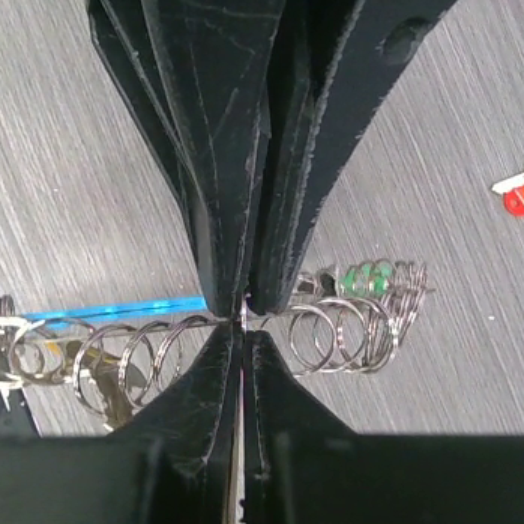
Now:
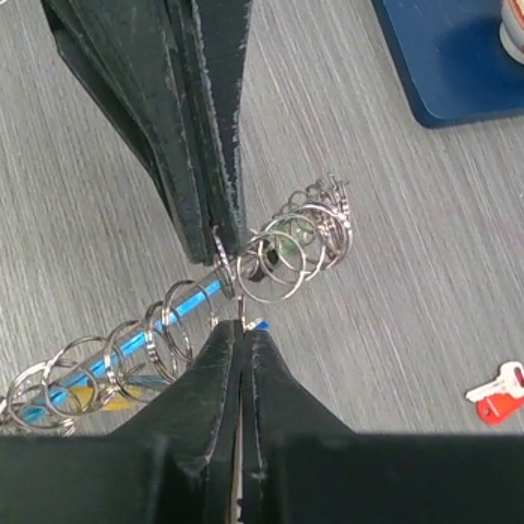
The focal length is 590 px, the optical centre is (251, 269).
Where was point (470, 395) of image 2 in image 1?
[497, 187]
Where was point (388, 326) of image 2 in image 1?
[407, 121]
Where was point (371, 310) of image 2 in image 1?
[389, 105]
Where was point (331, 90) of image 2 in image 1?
out of view
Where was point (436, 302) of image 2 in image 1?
[461, 94]
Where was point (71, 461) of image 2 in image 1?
on the gripper
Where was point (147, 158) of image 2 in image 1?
moved
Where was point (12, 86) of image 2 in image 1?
out of view
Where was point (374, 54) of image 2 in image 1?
out of view
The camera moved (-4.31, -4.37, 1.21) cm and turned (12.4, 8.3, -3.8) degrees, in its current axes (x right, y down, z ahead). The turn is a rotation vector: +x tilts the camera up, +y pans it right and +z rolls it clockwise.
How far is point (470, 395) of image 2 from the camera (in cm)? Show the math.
Same point in image 1: (497, 187)
Lens distortion: small
With the camera's turn undone = (497, 187) rotated by (-12.4, -8.3, 3.8) degrees = (401, 329)
Shift in x = 401 - 470 = -69 px
Pixels from centre = 401 - 251 = 150 px
Depth = (focal length * move right - pixels from centre * move ahead) / shift = (590 * (-4.31) - 150 * 1.21) / (-69) = (-2542.9 - 181.5) / (-69) = -2724.4 / (-69) = 39.5 cm
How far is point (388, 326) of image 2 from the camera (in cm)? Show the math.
Same point in image 1: (407, 121)
Lens distortion: small
With the camera's turn undone = (407, 121) rotated by (-12.4, -8.3, 3.8) degrees = (320, 261)
Shift in x = 320 - 388 = -68 px
Pixels from centre = 320 - 251 = 69 px
Depth = (focal length * move right - pixels from centre * move ahead) / shift = (590 * (-4.31) - 69 * 1.21) / (-68) = (-2542.9 - 83.49) / (-68) = -2626.39 / (-68) = 38.6 cm
